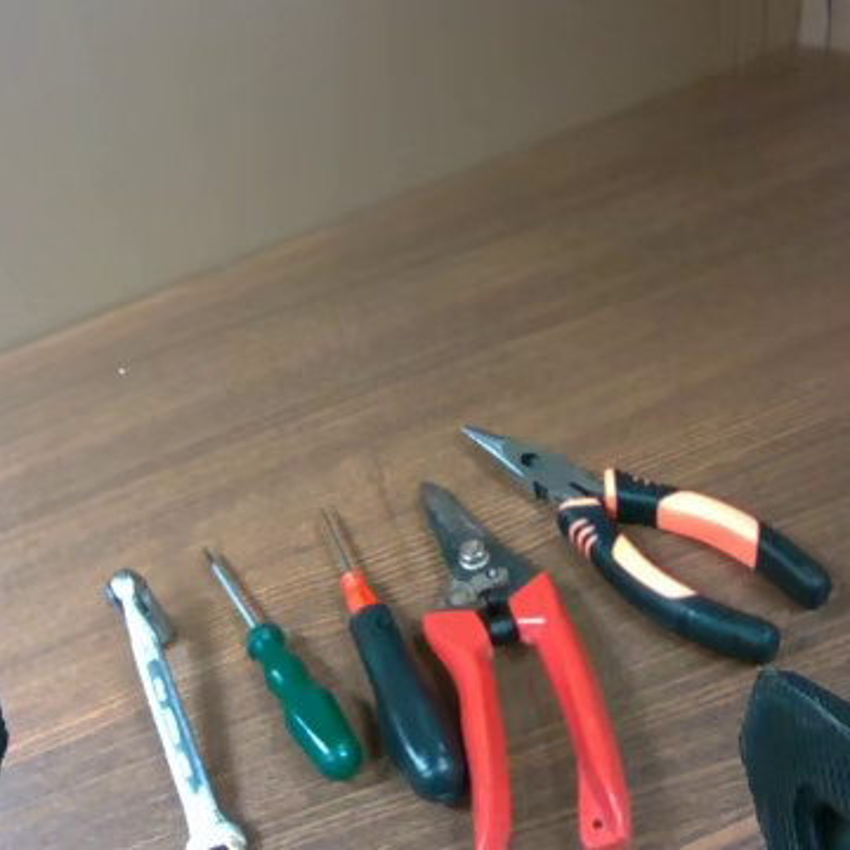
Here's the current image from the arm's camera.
If this image were shown on a transparent display and viewed from its front, is the black-and-orange handle seen at (638, 504) to the left or right of the green-handled screwdriver seen at (312, 711)?
Options: left | right
right
If the robot's rightward approach in the camera view was meant to end in line with the black-and-orange handle seen at (638, 504), which error did it make, overshot or stopped short?
Options: overshot | stopped short
stopped short
